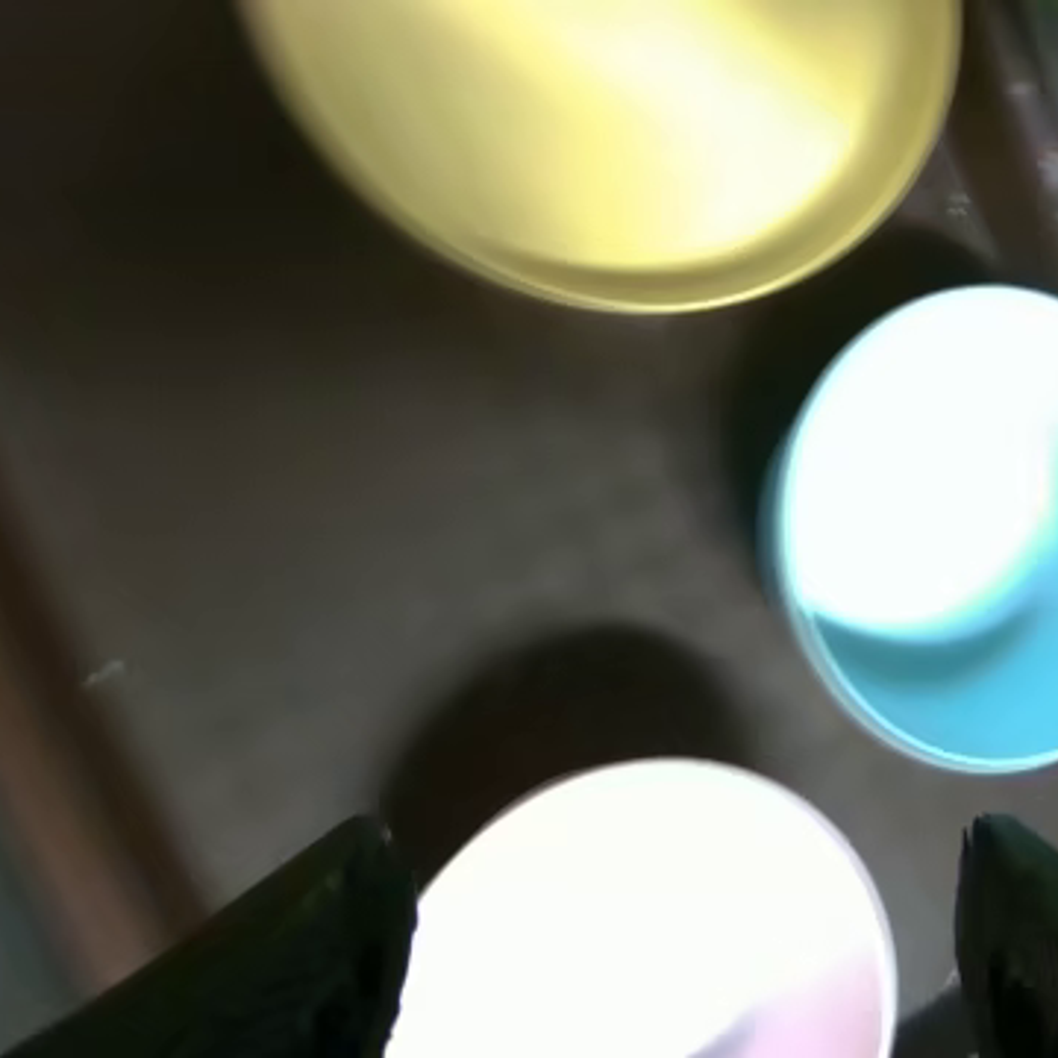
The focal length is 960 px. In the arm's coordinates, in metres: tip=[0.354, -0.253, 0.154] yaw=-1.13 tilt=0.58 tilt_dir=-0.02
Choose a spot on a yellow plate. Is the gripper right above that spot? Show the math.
Yellow plate: at (639, 151)
Spot straight below the gripper: (490, 691)
Offset right in the picture ≈ 0.036 m
Offset up in the picture ≈ 0.144 m
Picture right, in the arm's axes = (cos(yaw), sin(yaw)) = (cos(-1.13), sin(-1.13)) = (0.427, -0.904)
Picture up, in the arm's axes = (-sin(yaw), cos(yaw)) = (0.904, 0.427)
Move = offset right * picture right + offset up * picture up = 0.036 * (0.427, -0.904) + 0.144 * (0.904, 0.427) = (0.146, 0.029) m
Goal = tip + move = (0.354, -0.253) + (0.146, 0.029) = (0.500, -0.224) m
Distance to move = sqrt(0.146^2 + 0.029^2) = 0.149 m
Lined up (within 0.02 m)? 0.149 >= 0.02, so no
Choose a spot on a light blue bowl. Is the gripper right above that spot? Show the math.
Light blue bowl: at (991, 689)
Spot straight below the gripper: (490, 691)
Offset right in the picture ≈ 0.136 m
Offset up in the picture ≈ -0.001 m
Picture right, in the arm's axes = (cos(yaw), sin(yaw)) = (cos(-1.13), sin(-1.13)) = (0.427, -0.904)
Picture up, in the arm's axes = (-sin(yaw), cos(yaw)) = (0.904, 0.427)
Move = offset right * picture right + offset up * picture up = 0.136 * (0.427, -0.904) + (-0.001) * (0.904, 0.427) = (0.057, -0.123) m
Goal = tip + move = (0.354, -0.253) + (0.057, -0.123) = (0.411, -0.376) m
Distance to move = sqrt(0.057^2 + (-0.123)^2) = 0.136 m
Lined up (within 0.02 m)? 0.136 >= 0.02, so no
